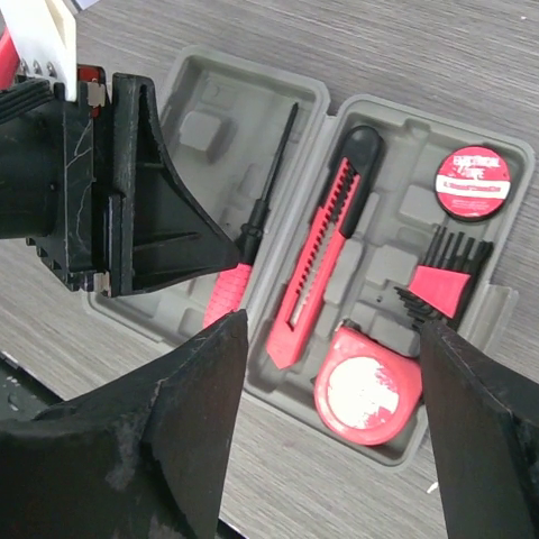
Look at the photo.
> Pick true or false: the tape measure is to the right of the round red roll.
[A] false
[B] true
[A]
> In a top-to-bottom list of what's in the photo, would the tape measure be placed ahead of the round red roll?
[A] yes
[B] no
[B]
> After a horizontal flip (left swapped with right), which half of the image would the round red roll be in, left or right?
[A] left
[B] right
[A]
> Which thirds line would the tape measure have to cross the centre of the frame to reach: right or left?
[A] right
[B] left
[B]
